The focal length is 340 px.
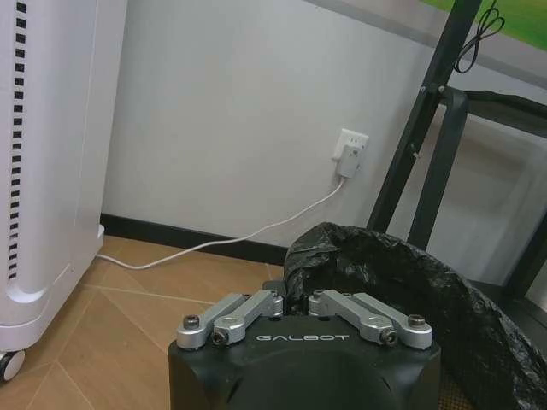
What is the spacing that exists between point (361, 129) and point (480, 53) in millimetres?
370

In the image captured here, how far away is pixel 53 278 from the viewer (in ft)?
1.575

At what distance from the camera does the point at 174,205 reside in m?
0.907

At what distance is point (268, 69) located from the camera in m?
0.820

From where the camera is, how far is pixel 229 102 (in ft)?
2.734

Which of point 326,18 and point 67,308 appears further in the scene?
point 326,18

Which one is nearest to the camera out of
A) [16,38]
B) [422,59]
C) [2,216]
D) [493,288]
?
[16,38]

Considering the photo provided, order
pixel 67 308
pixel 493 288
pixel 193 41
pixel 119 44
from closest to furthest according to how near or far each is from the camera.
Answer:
1. pixel 119 44
2. pixel 67 308
3. pixel 193 41
4. pixel 493 288

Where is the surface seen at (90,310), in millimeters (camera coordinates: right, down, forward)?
(-352, 193, 633)

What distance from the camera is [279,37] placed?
0.797 metres

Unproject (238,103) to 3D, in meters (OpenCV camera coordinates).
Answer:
(-0.091, -0.263, 0.838)

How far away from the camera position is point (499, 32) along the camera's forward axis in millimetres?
869

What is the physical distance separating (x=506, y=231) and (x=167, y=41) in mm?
1165

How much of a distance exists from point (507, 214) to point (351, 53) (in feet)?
2.424

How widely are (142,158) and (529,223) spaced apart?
1222mm

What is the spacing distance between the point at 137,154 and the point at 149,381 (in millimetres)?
541

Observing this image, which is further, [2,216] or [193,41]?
[193,41]

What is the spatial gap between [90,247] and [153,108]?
36.6 cm

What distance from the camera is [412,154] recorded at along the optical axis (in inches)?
32.21

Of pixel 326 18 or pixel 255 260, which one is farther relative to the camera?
pixel 255 260

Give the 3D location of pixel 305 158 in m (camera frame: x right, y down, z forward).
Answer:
(0.082, -0.137, 0.913)

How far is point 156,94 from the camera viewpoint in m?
0.802

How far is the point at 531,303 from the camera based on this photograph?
3.430ft
